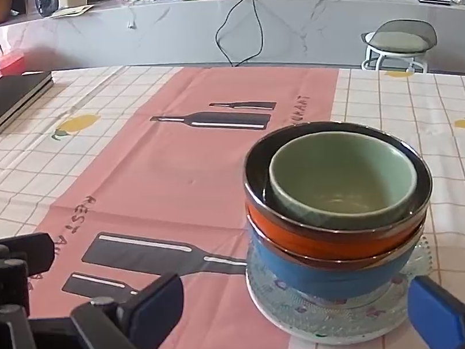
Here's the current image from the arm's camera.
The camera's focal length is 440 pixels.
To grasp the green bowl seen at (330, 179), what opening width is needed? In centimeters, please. 10.0
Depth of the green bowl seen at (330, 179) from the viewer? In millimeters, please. 319
